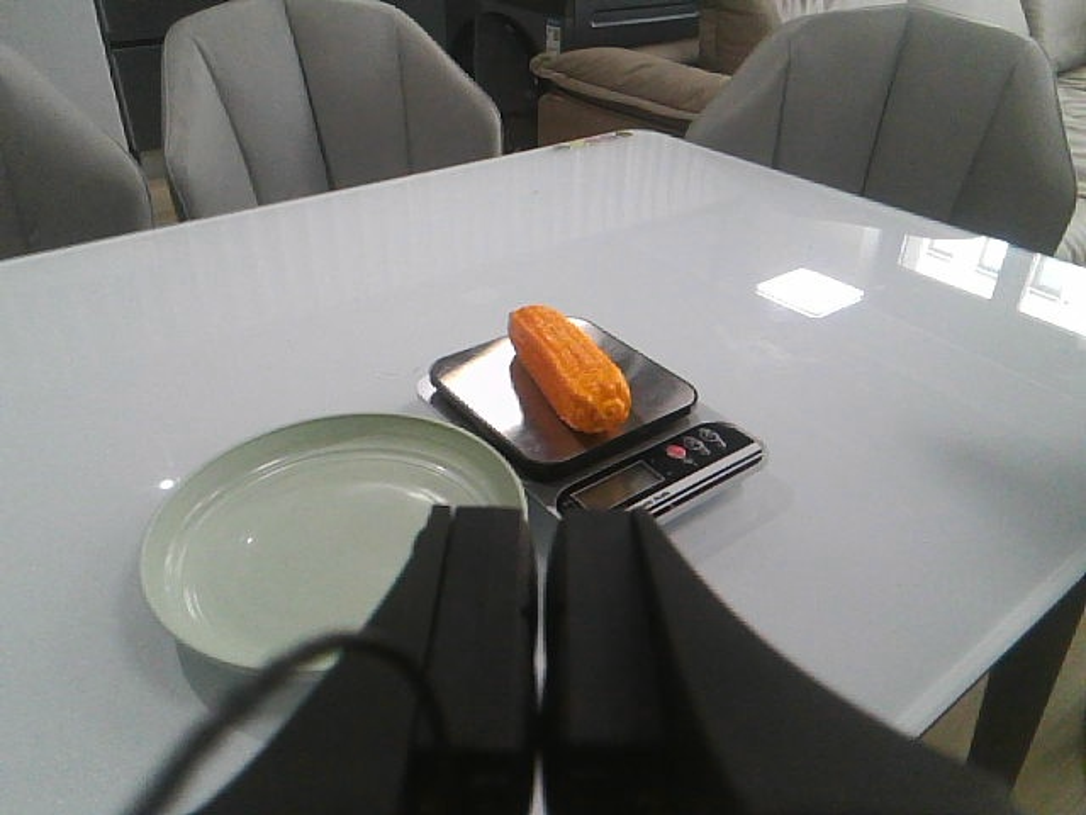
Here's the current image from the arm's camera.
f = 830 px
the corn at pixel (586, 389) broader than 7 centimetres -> no
